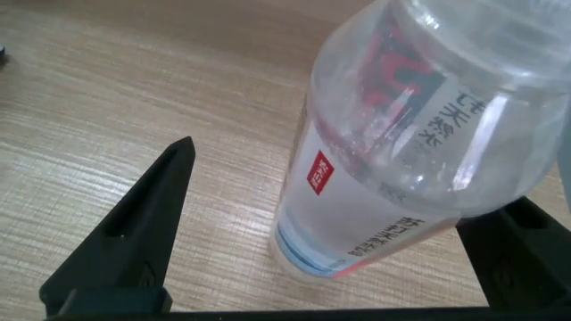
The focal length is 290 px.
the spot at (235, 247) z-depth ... 0.187 meters
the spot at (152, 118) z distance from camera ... 0.223 meters
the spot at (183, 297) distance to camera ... 0.171 meters
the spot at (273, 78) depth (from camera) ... 0.256 meters
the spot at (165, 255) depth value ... 0.089 meters
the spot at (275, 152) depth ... 0.222 meters
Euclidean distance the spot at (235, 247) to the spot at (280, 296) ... 0.041 meters
